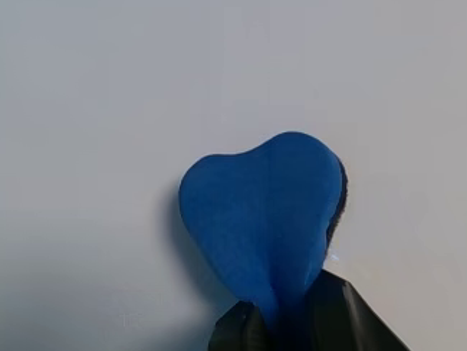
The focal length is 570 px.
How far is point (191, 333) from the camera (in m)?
0.153
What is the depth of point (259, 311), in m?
0.124
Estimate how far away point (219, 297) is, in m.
0.152
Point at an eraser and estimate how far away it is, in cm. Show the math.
Location: (260, 209)
Edge pixels: (206, 261), (344, 172)
Size in pixels = √((344 − 206)² + (261 − 172)²) = 164 px
Actual size ≈ 3.8 cm
Distance from the camera = focal length × actual size / size in pixels = 570 × 3.8 / 164 = 13.2 cm
